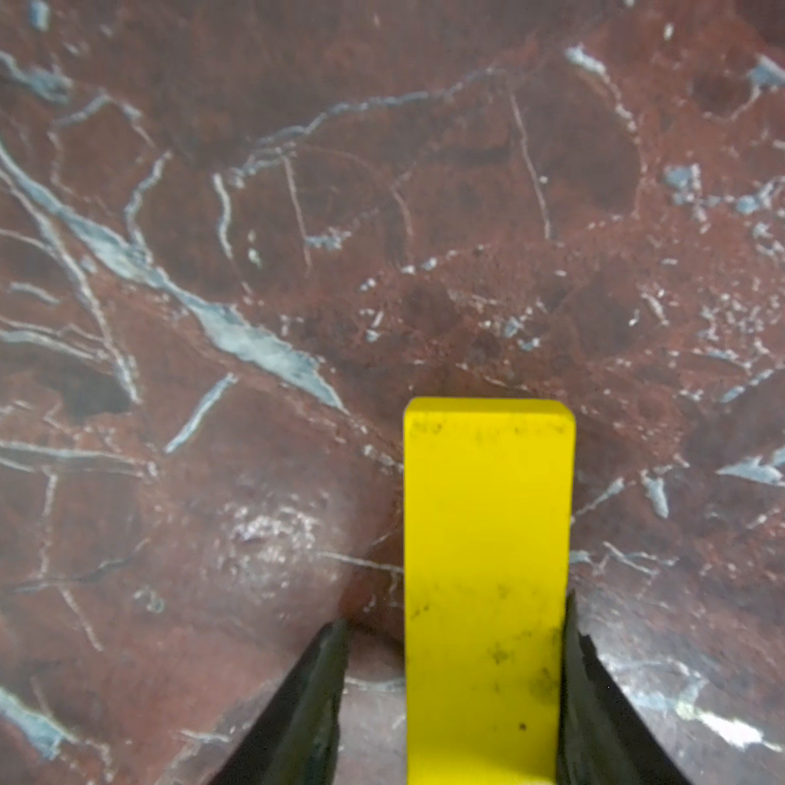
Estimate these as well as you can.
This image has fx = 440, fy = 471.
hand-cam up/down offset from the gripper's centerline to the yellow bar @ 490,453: 4.5 cm up
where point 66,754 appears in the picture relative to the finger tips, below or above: below
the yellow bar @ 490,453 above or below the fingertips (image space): above
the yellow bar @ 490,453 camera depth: 7.5 cm
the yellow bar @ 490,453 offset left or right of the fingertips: 0.8 cm right
